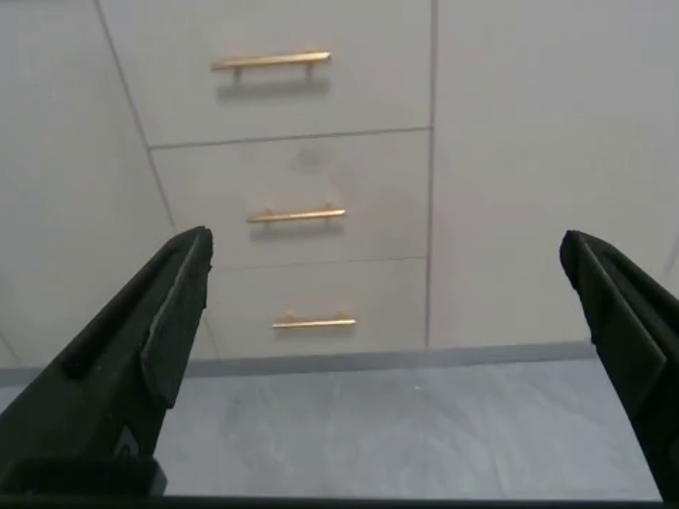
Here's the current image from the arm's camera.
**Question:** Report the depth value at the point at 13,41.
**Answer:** 61 centimetres.

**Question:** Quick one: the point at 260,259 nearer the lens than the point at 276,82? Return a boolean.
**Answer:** False

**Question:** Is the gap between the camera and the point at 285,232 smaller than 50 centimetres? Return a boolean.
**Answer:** False

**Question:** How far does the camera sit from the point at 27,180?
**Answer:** 73 centimetres.

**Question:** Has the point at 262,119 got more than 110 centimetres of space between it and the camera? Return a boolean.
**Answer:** False

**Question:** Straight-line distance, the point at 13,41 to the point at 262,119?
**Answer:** 33 centimetres.

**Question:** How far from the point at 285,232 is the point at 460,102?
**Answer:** 35 centimetres.

